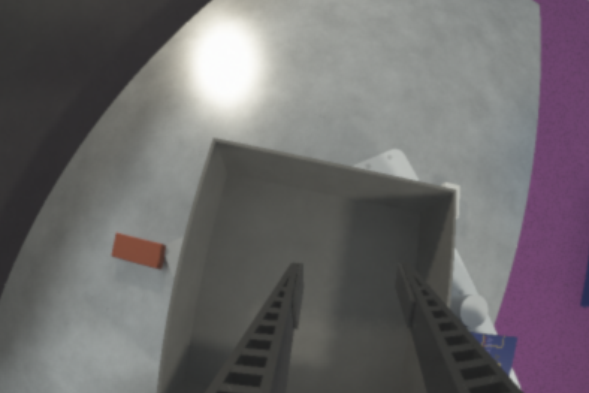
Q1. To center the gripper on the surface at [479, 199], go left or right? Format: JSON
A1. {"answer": "right"}

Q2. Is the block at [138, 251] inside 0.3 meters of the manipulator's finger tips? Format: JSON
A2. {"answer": true}

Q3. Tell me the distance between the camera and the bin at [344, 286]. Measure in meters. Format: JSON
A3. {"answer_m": 0.325}

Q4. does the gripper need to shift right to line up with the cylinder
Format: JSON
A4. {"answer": true}

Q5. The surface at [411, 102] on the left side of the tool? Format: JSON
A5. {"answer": false}

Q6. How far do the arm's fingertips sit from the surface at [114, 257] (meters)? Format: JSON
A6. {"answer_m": 0.282}

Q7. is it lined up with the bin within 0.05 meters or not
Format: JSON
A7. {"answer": false}

